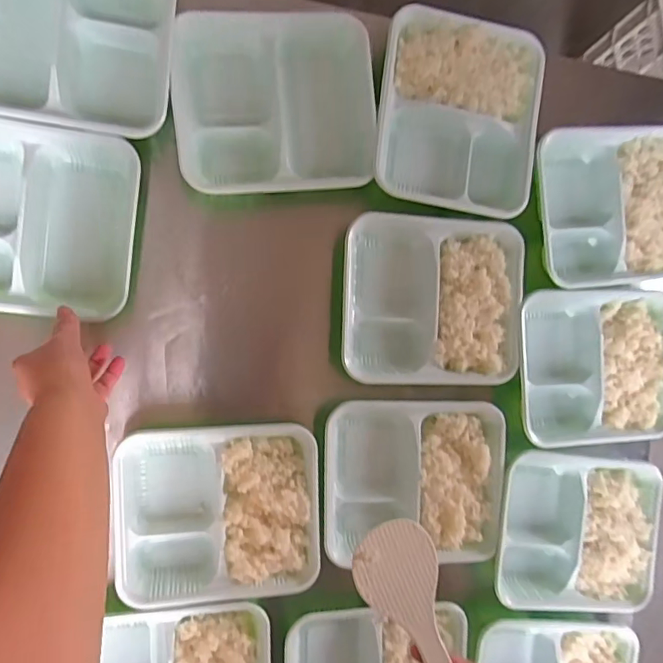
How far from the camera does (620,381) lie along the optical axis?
2.118 ft

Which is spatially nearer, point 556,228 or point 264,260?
point 556,228

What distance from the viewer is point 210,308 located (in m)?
0.803

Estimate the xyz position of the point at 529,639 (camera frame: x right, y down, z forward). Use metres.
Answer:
(0.252, 0.394, 0.631)

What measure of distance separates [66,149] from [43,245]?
101mm

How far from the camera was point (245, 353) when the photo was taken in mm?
842

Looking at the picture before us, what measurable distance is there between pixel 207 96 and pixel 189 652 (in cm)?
61.0

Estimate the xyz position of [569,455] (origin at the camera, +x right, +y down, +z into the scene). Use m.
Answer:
(0.300, 0.158, 0.645)

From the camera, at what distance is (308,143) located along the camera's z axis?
0.604 metres

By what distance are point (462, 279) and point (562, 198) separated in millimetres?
183

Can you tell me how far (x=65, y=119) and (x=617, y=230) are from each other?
2.089 feet

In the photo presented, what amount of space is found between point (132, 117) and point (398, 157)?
297 millimetres

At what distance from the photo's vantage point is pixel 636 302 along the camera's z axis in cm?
65.4

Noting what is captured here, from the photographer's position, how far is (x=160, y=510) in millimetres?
558

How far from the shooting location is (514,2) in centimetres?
131.0

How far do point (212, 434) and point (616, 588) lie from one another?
54.5 cm

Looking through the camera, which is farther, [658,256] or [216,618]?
[658,256]

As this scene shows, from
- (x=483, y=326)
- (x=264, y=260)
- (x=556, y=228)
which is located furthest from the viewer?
(x=264, y=260)

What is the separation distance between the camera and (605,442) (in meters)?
0.650

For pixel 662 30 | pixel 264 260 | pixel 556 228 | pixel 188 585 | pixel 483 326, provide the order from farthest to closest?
pixel 662 30, pixel 264 260, pixel 556 228, pixel 483 326, pixel 188 585

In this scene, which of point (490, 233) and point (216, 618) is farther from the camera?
point (490, 233)

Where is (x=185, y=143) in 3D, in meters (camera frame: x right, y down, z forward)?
(-0.155, -0.196, 0.552)

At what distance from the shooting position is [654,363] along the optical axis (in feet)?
2.142
